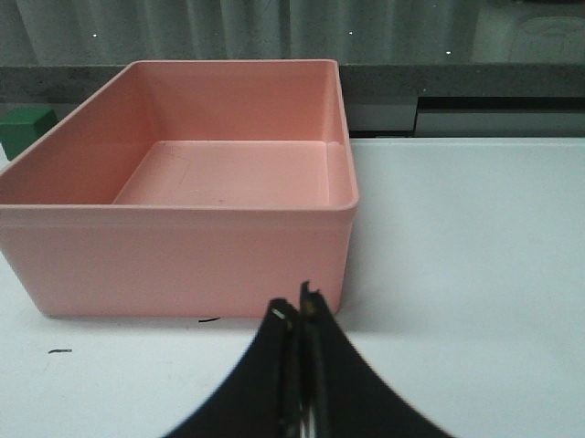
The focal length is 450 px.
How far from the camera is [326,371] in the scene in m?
0.079

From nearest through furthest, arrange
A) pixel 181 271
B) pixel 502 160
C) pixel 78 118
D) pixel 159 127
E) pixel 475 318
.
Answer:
pixel 181 271 → pixel 475 318 → pixel 78 118 → pixel 502 160 → pixel 159 127

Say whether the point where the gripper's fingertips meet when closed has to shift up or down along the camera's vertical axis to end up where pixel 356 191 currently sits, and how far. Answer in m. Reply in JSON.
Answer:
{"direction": "up", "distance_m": 0.043}

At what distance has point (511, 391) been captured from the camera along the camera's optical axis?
0.898 ft

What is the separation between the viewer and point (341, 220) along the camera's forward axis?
26.8 centimetres

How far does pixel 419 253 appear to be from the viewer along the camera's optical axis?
0.386 metres

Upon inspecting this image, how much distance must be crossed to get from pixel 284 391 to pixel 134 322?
0.915 feet

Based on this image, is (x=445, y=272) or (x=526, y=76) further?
(x=526, y=76)

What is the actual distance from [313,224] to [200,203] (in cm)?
21.2

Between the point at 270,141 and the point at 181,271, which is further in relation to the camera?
the point at 270,141

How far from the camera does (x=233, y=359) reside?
297 millimetres

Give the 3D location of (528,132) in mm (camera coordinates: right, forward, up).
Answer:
(304, 577, 96)

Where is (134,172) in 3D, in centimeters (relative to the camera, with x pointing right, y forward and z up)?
(-17.4, 50.7, 4.0)

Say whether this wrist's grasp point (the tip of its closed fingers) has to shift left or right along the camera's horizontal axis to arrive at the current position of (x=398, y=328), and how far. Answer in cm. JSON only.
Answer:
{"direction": "right", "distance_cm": 7.4}

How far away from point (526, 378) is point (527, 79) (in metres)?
0.381

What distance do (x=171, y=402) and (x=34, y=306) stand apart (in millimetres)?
146

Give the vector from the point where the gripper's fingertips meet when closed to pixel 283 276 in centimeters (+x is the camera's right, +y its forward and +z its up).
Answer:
(-0.7, 18.1, -1.3)

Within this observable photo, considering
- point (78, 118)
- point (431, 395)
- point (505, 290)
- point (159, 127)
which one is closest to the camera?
point (431, 395)

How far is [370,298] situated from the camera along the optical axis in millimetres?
341

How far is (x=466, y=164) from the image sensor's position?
0.517 meters

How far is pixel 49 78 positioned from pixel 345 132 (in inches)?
16.06

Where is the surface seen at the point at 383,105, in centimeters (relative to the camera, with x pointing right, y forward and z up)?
(11.8, 56.7, 13.0)

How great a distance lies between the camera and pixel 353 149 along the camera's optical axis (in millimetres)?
557

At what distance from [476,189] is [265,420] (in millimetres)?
456

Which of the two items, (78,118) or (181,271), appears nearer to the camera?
(181,271)

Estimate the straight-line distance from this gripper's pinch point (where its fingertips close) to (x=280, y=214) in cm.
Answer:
15.3

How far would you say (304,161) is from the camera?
20.73 inches
